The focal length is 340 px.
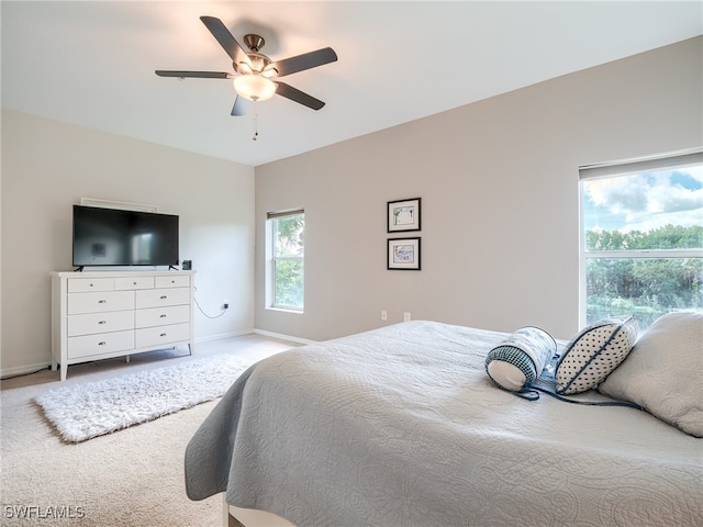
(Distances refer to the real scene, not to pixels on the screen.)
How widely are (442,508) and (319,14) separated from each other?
93.6 inches

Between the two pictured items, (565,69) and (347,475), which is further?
(565,69)

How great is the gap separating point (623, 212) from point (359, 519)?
274 cm

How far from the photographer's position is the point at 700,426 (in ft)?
2.50

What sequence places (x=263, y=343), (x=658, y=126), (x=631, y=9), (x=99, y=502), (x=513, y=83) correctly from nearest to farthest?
(x=99, y=502) → (x=631, y=9) → (x=658, y=126) → (x=513, y=83) → (x=263, y=343)

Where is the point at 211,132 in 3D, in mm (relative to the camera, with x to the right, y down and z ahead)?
(-1561, -1463, 3750)

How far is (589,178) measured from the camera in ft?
8.50

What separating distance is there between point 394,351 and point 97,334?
3.15m

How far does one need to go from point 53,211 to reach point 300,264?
2701 millimetres

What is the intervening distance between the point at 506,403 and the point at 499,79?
262cm

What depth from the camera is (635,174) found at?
7.97ft

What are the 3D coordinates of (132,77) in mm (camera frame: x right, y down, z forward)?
(-1708, -1451, 2623)

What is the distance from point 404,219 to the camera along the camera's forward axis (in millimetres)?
3512

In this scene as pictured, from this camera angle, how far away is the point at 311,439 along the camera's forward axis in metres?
1.04

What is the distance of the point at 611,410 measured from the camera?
3.05 ft

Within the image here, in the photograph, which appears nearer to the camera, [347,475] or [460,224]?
[347,475]

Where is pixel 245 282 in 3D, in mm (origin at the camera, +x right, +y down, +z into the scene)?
(-1587, 288, 5039)

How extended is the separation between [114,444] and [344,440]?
5.84 ft

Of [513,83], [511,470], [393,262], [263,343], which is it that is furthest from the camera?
[263,343]

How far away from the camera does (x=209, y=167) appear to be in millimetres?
4617

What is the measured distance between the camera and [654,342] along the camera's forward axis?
1000 millimetres

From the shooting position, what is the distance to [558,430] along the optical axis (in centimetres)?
82

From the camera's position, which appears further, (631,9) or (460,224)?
(460,224)
